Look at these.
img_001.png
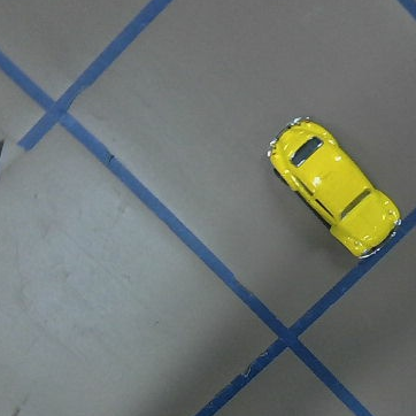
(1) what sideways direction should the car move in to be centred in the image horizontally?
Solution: Left
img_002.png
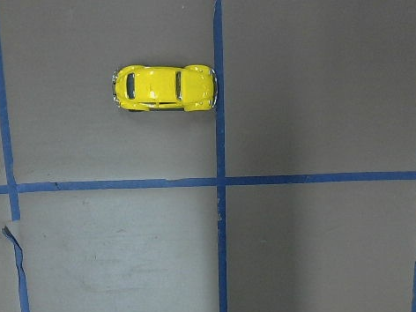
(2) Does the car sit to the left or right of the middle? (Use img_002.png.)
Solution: Left
